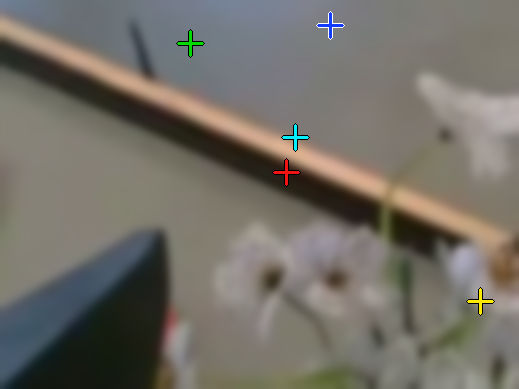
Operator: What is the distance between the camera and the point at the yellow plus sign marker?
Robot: About 17.5 centimetres from the camera.
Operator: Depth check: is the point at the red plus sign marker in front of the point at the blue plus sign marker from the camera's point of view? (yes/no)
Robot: Yes
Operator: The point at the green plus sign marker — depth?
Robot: Around 190.4 centimetres.
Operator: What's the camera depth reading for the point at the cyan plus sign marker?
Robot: Estimated at 169.6 centimetres.
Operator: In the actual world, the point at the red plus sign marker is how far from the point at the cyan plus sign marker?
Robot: I get 114.8 centimetres.
